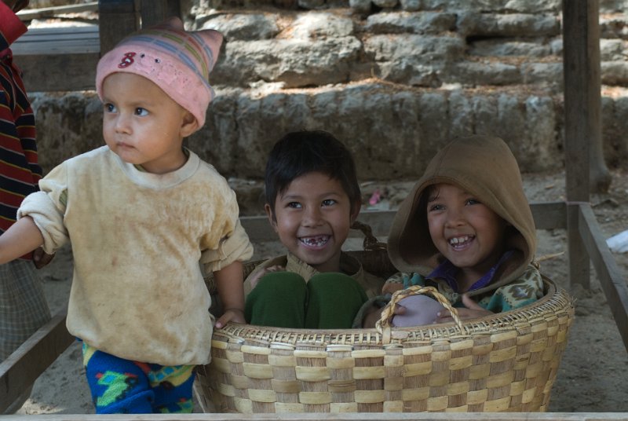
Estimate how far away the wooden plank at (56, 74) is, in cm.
269.9
